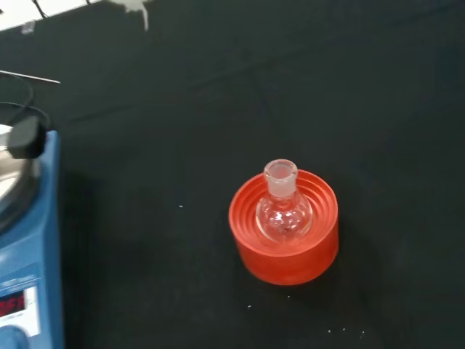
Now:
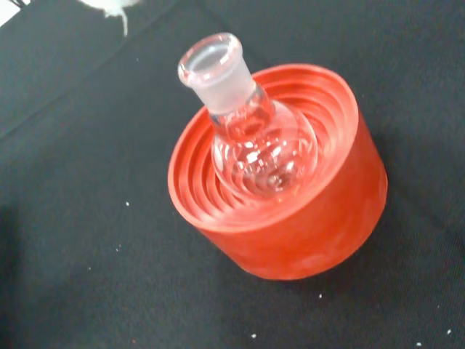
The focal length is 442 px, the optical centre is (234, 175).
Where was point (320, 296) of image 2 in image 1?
[288, 296]
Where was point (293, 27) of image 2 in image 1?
[311, 129]
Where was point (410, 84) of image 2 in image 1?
[366, 199]
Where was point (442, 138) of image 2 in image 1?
[372, 236]
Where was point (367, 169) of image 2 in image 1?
[332, 243]
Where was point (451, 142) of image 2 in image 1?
[375, 240]
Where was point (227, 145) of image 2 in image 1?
[268, 208]
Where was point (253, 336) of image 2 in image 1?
[249, 306]
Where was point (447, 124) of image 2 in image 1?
[377, 229]
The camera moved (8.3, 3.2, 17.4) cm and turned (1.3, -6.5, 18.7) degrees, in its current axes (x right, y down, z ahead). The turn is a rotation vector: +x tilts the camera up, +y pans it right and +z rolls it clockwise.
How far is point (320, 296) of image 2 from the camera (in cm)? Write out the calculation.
In image 1: (288, 296)
Lens distortion: small
With the camera's turn undone = (288, 296) rotated by (-1.3, 6.5, -18.7) degrees = (379, 277)
Disparity in x = 379 - 320 = 59 px
Pixels from centre = 379 - 234 = 145 px
Depth = (focal length × move right - pixels from centre × move ahead) / disparity = (442 × 8.3 - 145 × 17.4) / 59 = (3668.6 - 2523) / 59 = 1145.6 / 59 = 19.4 cm
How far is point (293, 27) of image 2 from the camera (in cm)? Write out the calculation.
In image 1: (311, 129)
Lens distortion: small
With the camera's turn undone = (311, 129) rotated by (-1.3, 6.5, -18.7) degrees = (345, 107)
Disparity in y = 107 - 27 = 80 px
Pixels from centre = 107 - 175 = -68 px
Depth = (focal length × move down - pixels from centre × move ahead) / disparity = (442 × 3.2 - (-68) × 17.4) / 80 = (1414.4 - (-1183.2)) / 80 = 2597.6 / 80 = 32.5 cm
